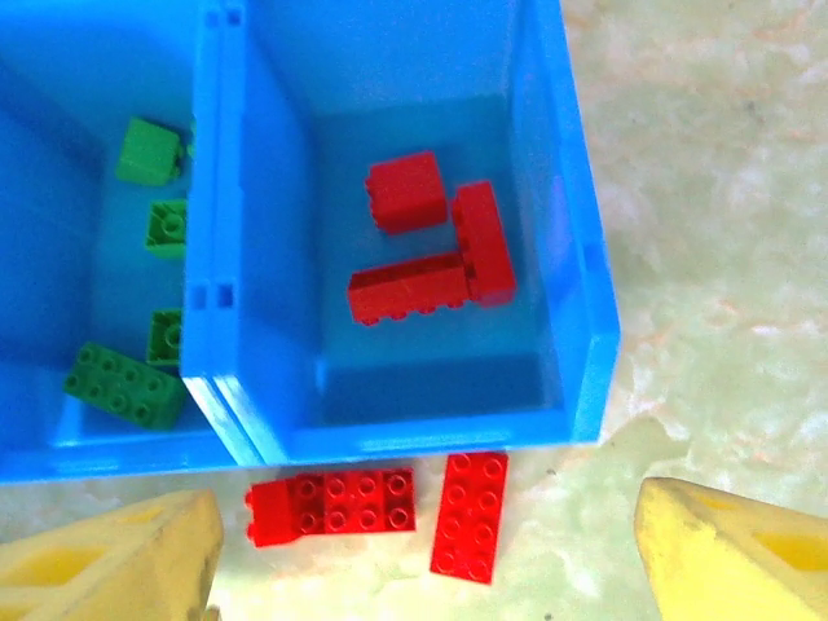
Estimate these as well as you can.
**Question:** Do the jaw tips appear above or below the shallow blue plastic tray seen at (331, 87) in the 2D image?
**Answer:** Below.

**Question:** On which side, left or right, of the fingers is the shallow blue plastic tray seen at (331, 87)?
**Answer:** left

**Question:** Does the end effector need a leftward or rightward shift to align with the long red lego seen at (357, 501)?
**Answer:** left

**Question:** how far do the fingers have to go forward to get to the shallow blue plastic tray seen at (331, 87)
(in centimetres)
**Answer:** 27.5

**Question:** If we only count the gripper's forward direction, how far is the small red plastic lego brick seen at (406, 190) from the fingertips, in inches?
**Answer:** 8.6

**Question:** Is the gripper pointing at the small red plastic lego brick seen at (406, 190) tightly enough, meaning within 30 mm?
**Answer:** Yep.

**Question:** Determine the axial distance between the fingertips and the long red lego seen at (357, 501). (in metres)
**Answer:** 0.127

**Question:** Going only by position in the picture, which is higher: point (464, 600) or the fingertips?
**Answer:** The fingertips.

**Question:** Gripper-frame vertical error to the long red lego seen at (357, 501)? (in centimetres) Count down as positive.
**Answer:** 12.7

